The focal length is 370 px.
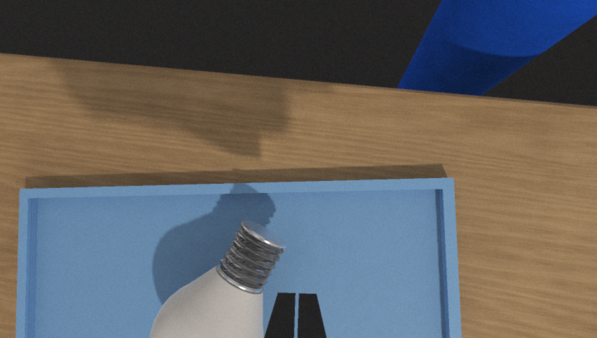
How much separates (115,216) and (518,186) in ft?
0.75

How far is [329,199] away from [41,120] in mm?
188

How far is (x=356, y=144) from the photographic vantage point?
0.21 meters

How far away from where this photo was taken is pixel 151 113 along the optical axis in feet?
0.73

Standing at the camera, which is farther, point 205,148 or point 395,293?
point 205,148

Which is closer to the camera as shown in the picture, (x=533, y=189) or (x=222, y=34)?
(x=533, y=189)

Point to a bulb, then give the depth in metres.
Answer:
(225, 291), 0.165 metres

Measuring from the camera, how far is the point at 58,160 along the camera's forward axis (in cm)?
22.9

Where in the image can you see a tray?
(184, 232)

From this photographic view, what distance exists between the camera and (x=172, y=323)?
0.16 metres

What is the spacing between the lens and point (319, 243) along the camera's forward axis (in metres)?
0.20

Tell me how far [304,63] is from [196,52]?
0.37 metres

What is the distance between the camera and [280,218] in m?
0.21

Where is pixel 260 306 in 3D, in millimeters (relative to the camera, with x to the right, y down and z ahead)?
(-18, 65, 174)

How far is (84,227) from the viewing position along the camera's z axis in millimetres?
220

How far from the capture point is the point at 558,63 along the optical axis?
107.8cm

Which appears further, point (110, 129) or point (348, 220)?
point (110, 129)

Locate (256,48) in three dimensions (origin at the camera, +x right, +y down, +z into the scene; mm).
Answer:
(-137, -394, 1196)

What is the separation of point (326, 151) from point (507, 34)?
0.469 ft
